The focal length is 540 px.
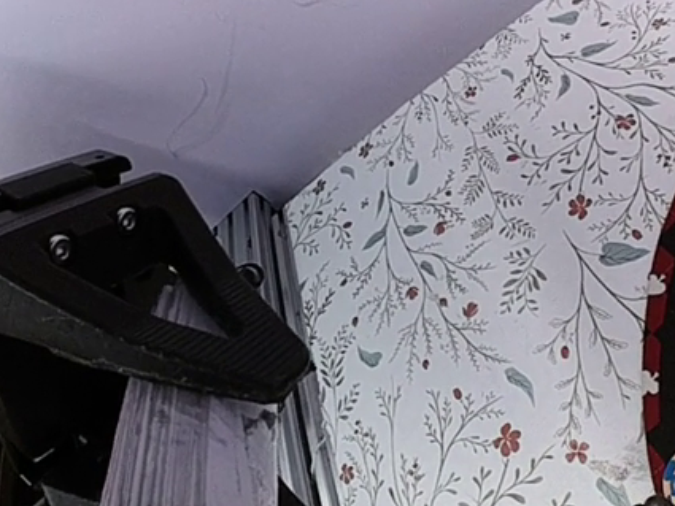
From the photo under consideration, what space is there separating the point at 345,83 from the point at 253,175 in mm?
158

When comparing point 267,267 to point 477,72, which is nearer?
point 477,72

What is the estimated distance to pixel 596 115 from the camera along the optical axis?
0.363 metres

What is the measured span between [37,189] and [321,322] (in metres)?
0.353

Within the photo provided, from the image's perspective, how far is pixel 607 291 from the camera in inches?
11.84

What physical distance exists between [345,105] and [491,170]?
0.778ft

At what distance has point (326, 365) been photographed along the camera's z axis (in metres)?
0.440

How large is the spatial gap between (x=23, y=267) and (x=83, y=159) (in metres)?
0.056

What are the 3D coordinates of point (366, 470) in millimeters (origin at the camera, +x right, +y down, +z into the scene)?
(18, 154, 365)

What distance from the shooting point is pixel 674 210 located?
287mm

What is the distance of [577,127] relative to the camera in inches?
14.60

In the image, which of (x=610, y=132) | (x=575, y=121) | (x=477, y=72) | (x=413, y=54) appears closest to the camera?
(x=610, y=132)

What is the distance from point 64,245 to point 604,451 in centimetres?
27.6

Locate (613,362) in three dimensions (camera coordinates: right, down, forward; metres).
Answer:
(0.158, 0.063, 0.279)

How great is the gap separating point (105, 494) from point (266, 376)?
0.125 feet

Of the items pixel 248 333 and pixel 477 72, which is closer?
pixel 248 333

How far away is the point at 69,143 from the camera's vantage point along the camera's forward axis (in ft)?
1.859

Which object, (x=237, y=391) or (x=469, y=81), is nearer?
(x=237, y=391)

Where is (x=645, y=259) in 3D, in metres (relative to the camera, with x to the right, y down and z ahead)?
(0.186, 0.003, 0.291)

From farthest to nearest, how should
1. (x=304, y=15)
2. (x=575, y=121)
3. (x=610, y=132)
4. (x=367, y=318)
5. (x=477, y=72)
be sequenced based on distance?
(x=304, y=15)
(x=477, y=72)
(x=367, y=318)
(x=575, y=121)
(x=610, y=132)

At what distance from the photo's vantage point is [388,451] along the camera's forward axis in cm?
35.9

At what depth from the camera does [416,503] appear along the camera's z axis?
0.324 metres

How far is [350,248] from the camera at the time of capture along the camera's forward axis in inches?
19.16
